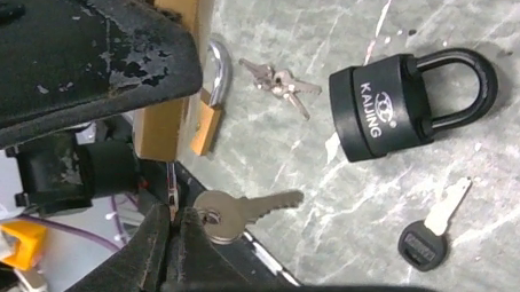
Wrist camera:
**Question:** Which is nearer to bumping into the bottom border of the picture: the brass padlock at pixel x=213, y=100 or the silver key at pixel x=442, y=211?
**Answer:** the silver key

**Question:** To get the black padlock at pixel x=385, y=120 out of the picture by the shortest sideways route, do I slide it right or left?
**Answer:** right

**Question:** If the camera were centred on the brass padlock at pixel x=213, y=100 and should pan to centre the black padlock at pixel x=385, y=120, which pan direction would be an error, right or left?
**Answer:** left

